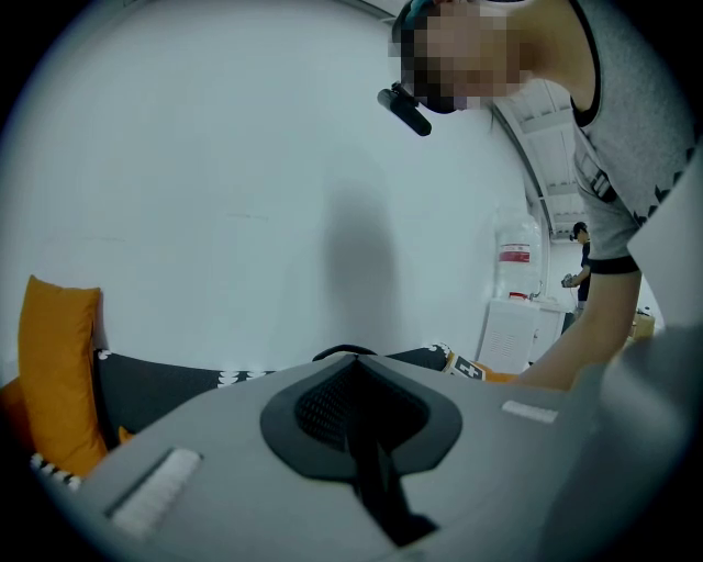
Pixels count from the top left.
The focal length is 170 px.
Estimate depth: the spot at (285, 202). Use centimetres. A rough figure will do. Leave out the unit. 34
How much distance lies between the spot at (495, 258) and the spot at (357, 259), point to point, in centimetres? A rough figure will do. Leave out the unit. 89
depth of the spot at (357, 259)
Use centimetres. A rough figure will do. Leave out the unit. 43
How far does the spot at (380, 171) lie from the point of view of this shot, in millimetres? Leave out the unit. 431
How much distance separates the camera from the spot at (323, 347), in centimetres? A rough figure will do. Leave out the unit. 41
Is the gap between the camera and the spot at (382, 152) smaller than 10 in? no
